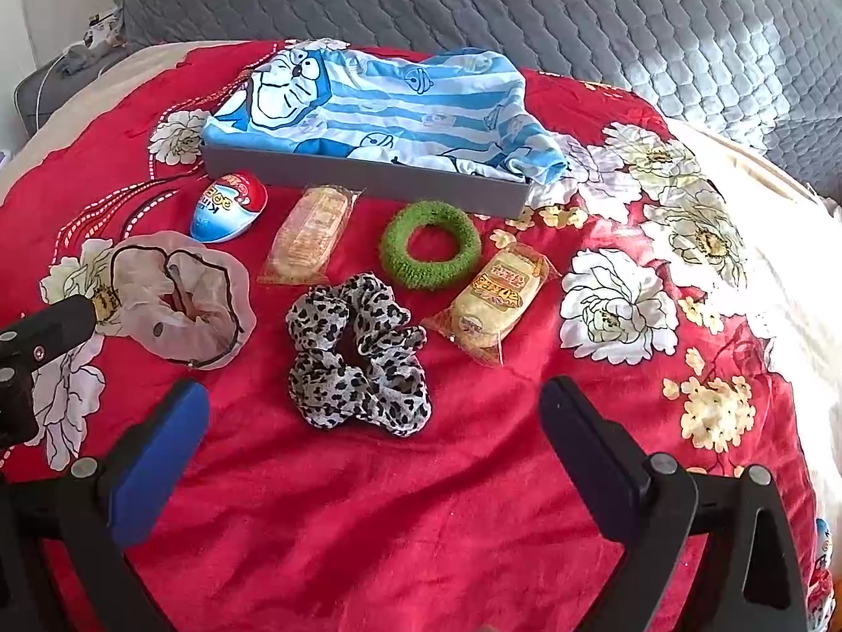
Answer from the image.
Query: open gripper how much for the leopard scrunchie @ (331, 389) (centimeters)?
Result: 6.6 centimeters
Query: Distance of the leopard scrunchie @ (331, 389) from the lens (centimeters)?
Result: 19.2 centimeters
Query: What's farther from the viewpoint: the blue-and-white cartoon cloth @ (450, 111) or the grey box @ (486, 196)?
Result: The blue-and-white cartoon cloth
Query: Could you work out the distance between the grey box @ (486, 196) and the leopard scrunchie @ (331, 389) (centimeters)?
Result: 20.6 centimeters
